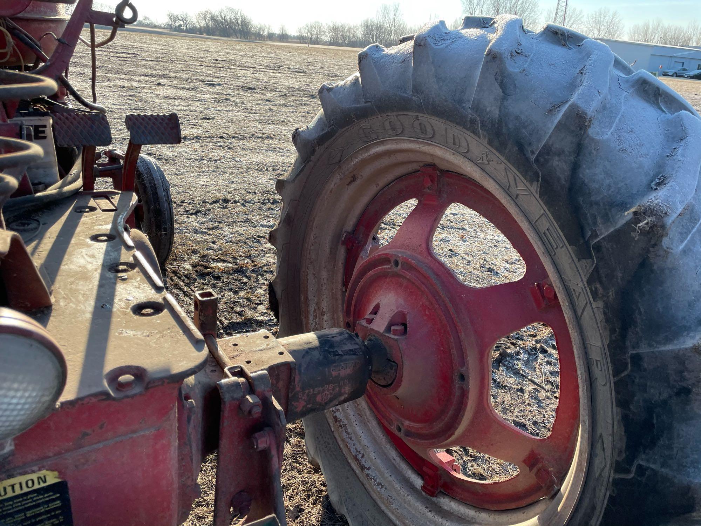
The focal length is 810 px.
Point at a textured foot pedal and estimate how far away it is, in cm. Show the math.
Pixel: (81, 129)
Edge pixels: (53, 127), (111, 132)
Apparent size = sqrt((111 - 53)**2 + (132 - 127)**2) = 58 px
True size ~ 12.6 cm
Depth = focal length * true size / apparent size = 810 * 12.6 / 58 = 176.0 cm
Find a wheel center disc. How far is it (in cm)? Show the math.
Pixel: (455, 343)
Edge pixels: (396, 180), (514, 505)
Apparent size = sqrt((514 - 396)**2 + (505 - 180)**2) = 346 px
True size ~ 74.7 cm
Depth = focal length * true size / apparent size = 810 * 74.7 / 346 = 174.9 cm
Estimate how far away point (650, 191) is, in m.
1.32
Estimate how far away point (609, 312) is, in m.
1.33
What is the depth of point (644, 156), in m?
1.36
